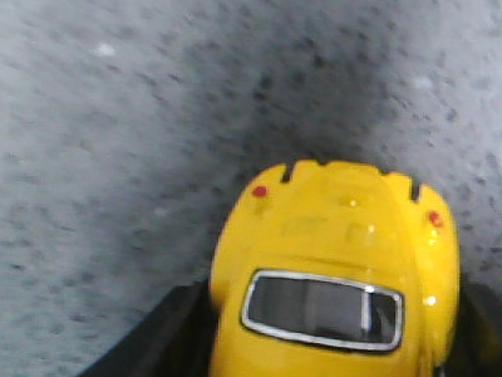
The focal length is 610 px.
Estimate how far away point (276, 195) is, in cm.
11.5
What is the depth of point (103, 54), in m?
0.14
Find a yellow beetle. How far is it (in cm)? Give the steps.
Position in the image: (334, 278)
Edges: (218, 332), (447, 350)
Apparent size = √((447 - 218)² + (350 - 332)²) = 230 px
Actual size ≈ 4.0 cm
Depth = focal length · actual size / apparent size = 610 · 4.0 / 230 = 10.6 cm
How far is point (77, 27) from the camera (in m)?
0.14
